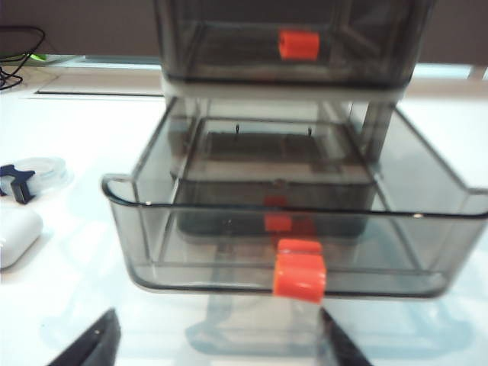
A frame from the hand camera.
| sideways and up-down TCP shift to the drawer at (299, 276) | Right by 0.024m; up by 0.002m |
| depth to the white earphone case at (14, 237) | 0.211m |
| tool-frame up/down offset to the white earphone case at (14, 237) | Down by 0.051m |
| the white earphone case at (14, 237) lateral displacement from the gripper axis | Left by 0.135m |
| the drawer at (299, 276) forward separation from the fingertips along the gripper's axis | 0.016m |
